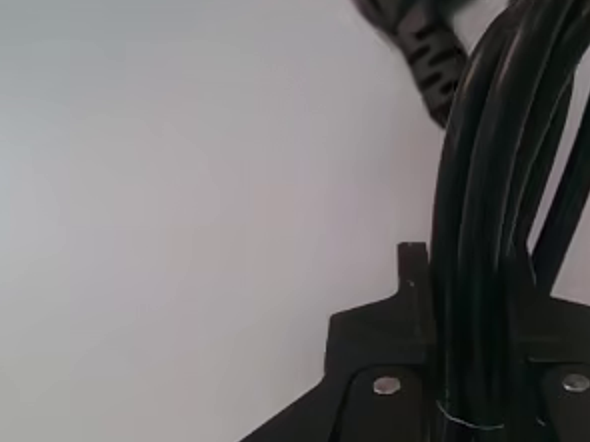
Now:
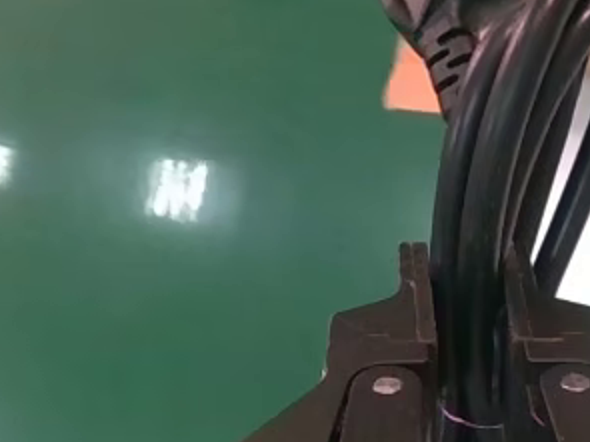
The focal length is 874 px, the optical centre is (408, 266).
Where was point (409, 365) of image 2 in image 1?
on the gripper
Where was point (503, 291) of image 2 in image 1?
on the gripper
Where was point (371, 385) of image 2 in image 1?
on the gripper
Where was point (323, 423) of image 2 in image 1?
on the gripper
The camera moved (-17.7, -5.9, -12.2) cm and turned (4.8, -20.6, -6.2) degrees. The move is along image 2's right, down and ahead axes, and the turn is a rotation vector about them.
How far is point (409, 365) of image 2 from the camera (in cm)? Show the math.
Same point in image 1: it moves with the camera, so can't triangulate
Depth by eye ≈ 12.7 cm
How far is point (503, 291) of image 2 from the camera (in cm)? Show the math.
Same point in image 1: it moves with the camera, so can't triangulate
Depth by eye ≈ 14.8 cm
